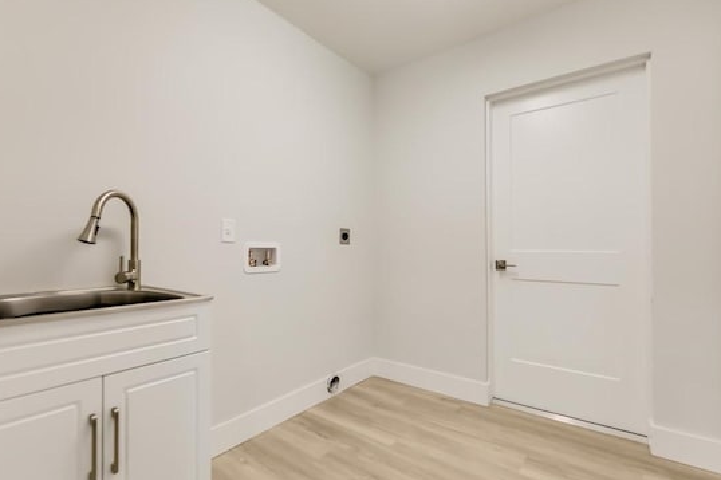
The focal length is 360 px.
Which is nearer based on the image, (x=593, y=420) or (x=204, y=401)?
(x=204, y=401)

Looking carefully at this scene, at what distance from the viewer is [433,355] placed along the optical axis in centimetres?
264

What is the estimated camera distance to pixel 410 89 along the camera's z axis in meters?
2.83

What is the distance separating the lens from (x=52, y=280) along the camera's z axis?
131 centimetres

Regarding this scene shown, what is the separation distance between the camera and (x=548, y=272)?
2277mm

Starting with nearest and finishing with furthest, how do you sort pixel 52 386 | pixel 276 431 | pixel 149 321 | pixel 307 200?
pixel 52 386
pixel 149 321
pixel 276 431
pixel 307 200

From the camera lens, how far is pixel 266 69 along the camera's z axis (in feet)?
7.06

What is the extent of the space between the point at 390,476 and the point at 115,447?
1152 millimetres

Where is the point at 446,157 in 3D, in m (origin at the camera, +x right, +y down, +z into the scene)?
(0.61, -0.58, 2.64)

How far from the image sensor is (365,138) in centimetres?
295

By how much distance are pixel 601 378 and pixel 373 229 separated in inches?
71.0

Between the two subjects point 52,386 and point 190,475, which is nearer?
point 52,386

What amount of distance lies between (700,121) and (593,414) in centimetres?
163

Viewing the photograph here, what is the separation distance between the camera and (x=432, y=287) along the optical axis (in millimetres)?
2673

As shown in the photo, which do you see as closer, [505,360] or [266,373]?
[266,373]

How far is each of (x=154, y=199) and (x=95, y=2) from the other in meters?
0.80

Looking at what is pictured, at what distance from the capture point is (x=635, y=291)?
2011 millimetres

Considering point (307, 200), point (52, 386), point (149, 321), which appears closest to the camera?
point (52, 386)

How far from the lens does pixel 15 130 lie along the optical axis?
4.08 feet

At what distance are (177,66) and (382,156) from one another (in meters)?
1.64

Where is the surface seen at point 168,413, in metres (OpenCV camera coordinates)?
(-0.63, 0.57, 1.12)

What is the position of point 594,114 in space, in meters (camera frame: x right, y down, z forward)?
(1.35, -0.72, 2.17)

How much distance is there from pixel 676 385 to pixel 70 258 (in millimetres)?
2796
